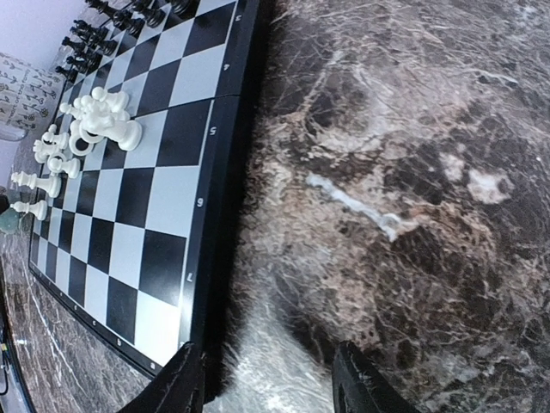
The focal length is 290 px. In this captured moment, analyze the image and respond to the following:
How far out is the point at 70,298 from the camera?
0.590 ft

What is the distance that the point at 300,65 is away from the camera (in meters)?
0.127

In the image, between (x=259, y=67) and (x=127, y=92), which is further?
(x=127, y=92)

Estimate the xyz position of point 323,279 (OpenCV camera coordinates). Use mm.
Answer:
(21, 27, 107)

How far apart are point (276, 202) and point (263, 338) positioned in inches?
2.27

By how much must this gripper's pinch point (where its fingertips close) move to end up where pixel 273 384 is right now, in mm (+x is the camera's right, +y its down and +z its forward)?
(2, 23, 16)

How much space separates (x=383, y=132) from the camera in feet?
0.338

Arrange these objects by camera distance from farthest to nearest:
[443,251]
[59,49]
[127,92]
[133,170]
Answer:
1. [59,49]
2. [127,92]
3. [133,170]
4. [443,251]

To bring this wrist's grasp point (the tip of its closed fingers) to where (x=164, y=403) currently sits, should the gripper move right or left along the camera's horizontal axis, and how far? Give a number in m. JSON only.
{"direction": "left", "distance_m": 0.026}

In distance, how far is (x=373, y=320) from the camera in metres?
0.095

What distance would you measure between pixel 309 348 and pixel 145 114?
147 millimetres

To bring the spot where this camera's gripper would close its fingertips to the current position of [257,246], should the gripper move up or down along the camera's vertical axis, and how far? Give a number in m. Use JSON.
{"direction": "up", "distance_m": 0.035}

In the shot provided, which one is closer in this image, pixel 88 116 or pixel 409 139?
pixel 409 139

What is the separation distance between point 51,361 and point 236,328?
282 mm

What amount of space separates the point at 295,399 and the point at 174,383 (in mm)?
61

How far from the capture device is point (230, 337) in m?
0.124

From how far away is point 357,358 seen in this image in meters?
0.079

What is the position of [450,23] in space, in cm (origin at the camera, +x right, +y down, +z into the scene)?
(7.8, -7.8, 9.2)

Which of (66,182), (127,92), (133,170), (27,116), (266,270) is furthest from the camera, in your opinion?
(27,116)

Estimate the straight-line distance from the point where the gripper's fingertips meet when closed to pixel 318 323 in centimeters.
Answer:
2.4

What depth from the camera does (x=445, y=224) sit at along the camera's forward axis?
0.087 m

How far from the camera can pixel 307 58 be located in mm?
125

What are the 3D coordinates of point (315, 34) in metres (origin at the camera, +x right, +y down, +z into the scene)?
(0.024, -0.083, 0.125)

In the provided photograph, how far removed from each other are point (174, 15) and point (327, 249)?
0.178 meters

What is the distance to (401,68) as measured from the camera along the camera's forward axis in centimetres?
10.2

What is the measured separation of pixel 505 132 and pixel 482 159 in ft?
0.049

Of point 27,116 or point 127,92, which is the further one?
point 27,116
